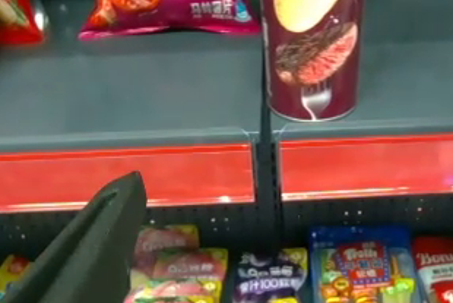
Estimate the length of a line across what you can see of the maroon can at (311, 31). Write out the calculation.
Real span ≈ 6.1 cm
Endpoints: (263, 31), (360, 31)
Span in the image = 360 - 263 = 97 px
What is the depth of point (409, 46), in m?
0.425
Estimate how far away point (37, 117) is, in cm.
33.9
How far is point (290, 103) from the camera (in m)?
0.324
